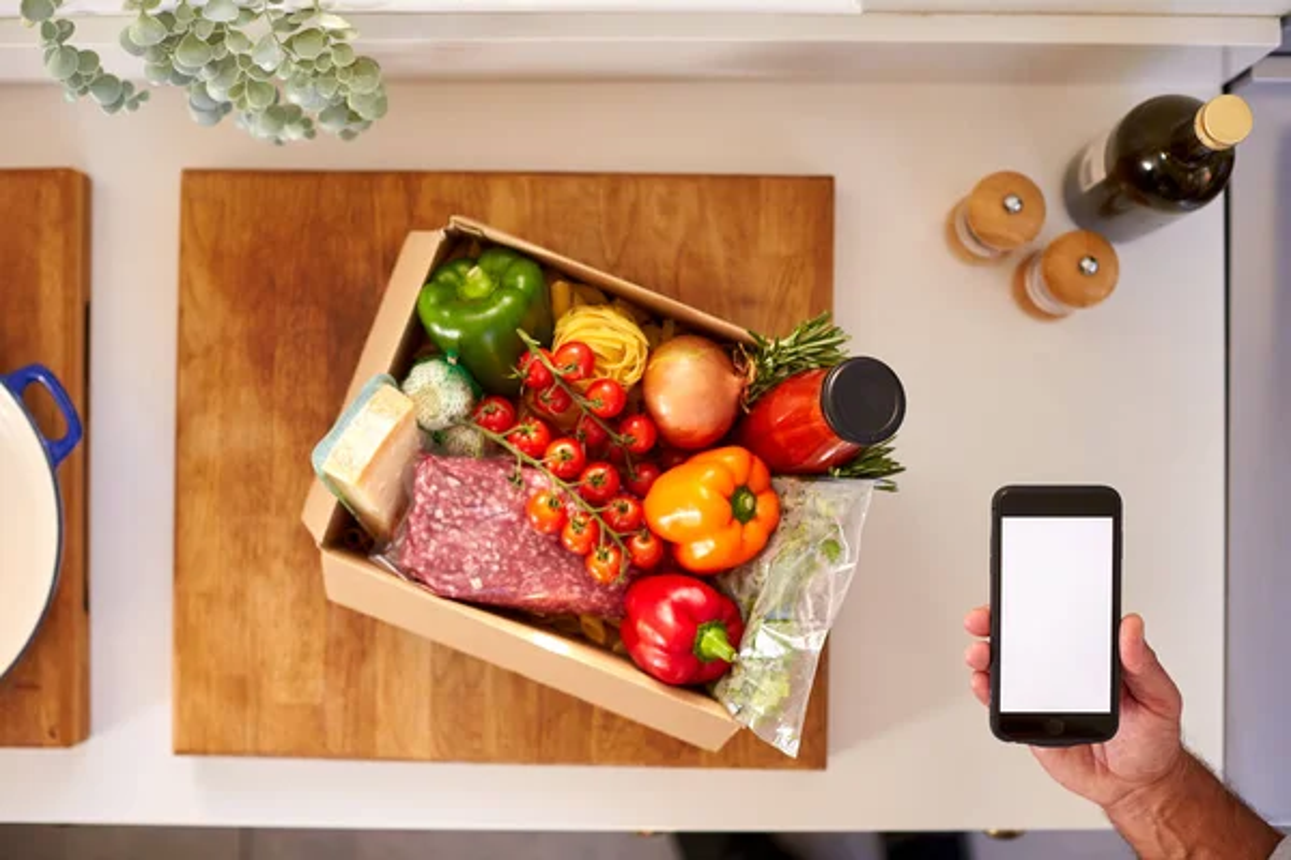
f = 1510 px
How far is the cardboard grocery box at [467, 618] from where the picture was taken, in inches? 42.1 in.
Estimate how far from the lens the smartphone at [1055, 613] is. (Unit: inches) 39.6 in.
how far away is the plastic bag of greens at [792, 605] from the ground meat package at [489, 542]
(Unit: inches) 8.7 in.
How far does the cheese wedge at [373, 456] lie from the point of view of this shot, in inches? 40.6 in.
